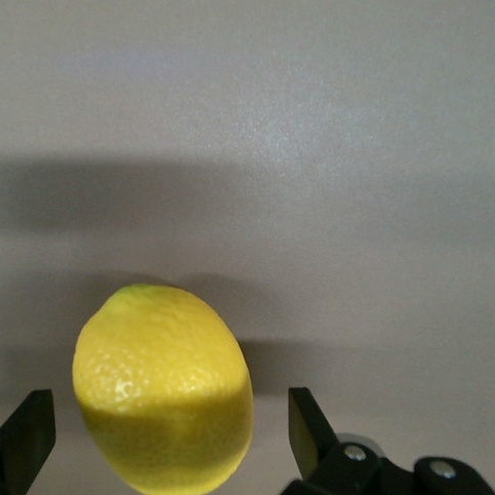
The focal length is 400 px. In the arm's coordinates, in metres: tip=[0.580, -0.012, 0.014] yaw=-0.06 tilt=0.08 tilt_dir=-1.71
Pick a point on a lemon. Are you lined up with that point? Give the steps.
Lemon: pixel (163, 388)
Where the gripper would land: (172, 394)
Gap right in the image ≈ 0.001 m
Gap up in the image ≈ 0.024 m
Image right, in the arm's axes = (cos(yaw), sin(yaw)) = (cos(-0.06), sin(-0.06)) = (0.998, -0.060)
Image up, in the arm's axes = (-sin(yaw), cos(yaw)) = (0.060, 0.998)
Move = gap right × image right + gap up × image up = 0.001 × (0.998, -0.060) + 0.024 × (0.060, 0.998) = (0.002, 0.024) m
Goal = tip + move = (0.580, -0.012) + (0.002, 0.024) = (0.582, 0.012) m
Distance to move = √(0.002² + 0.024²) = 0.024 m
Lined up (within 0.02 m)? 0.024 ≥ 0.02, so no
